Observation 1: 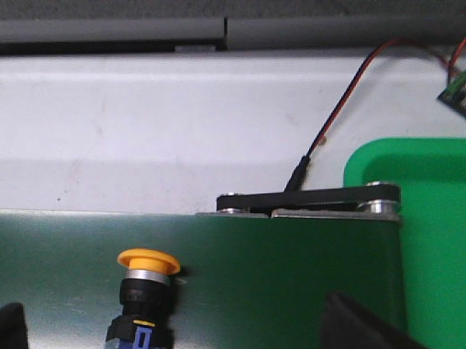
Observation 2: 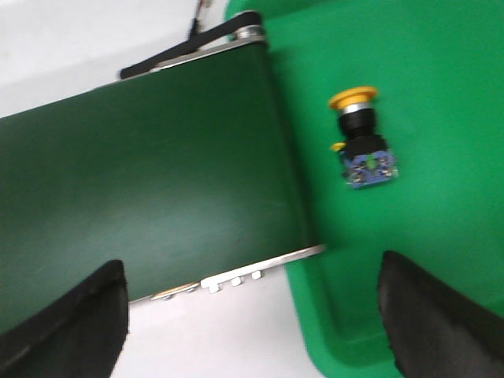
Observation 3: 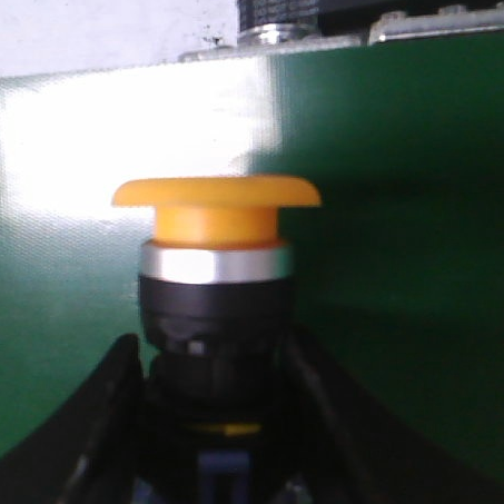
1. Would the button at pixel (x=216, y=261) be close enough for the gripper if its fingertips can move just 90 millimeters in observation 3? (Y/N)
Y
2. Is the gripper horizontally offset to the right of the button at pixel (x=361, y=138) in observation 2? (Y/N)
N
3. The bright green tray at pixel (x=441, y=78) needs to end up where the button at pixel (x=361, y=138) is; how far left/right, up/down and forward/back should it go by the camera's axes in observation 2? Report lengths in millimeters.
79 millimeters left, then 54 millimeters down, then 37 millimeters back
